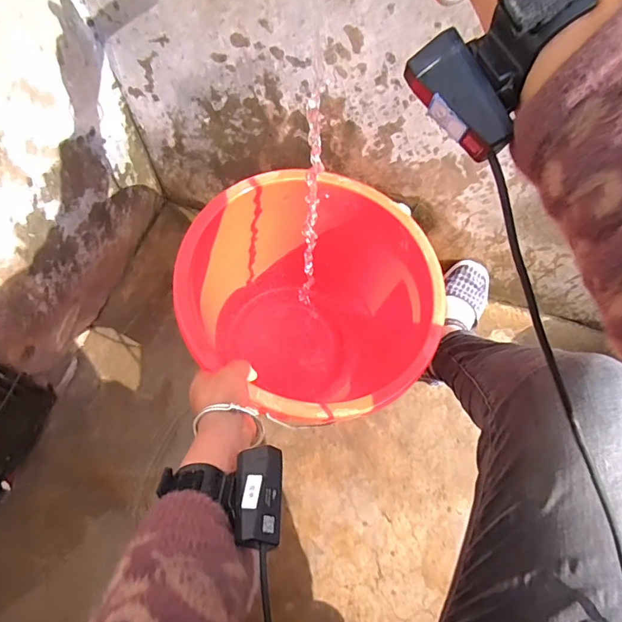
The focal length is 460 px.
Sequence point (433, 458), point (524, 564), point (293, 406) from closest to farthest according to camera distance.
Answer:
point (524, 564)
point (293, 406)
point (433, 458)

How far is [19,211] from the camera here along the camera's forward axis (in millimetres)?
630

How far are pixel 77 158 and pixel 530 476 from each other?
73.1 cm

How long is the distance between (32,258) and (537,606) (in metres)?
0.733

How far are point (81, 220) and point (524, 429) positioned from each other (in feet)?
2.308

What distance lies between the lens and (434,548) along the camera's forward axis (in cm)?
70.6

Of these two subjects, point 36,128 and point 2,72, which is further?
point 36,128

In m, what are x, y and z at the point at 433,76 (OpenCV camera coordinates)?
(0.068, -0.130, 0.252)

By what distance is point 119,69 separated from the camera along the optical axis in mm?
701

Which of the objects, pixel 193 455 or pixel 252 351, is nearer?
pixel 193 455

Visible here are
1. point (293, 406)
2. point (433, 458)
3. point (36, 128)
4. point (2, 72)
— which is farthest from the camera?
point (433, 458)

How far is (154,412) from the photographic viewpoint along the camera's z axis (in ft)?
2.686

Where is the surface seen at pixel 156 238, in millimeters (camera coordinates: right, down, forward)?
(-319, -150, 940)

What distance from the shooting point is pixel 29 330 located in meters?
0.716

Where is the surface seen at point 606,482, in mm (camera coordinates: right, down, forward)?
(225, 130, 356)

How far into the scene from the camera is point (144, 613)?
27.5 cm

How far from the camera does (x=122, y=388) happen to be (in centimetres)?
82.6

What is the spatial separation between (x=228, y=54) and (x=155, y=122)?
0.743 ft

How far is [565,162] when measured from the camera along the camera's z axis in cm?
21.6

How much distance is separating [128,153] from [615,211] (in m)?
0.797

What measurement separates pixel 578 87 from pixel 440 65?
0.251 feet

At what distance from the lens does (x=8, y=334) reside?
26.65 inches

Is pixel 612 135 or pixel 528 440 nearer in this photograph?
pixel 612 135
